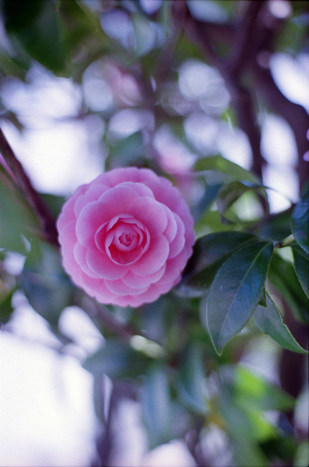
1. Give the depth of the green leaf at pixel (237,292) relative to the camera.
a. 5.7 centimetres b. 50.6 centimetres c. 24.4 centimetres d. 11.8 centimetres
c
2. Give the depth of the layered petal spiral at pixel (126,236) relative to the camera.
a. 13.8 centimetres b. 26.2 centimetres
b
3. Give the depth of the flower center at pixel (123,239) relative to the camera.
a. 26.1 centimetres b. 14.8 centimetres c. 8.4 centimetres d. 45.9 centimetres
a
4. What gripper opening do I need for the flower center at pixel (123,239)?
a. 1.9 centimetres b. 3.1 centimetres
b
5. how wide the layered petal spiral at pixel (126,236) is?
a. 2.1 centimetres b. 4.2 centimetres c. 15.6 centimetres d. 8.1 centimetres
d
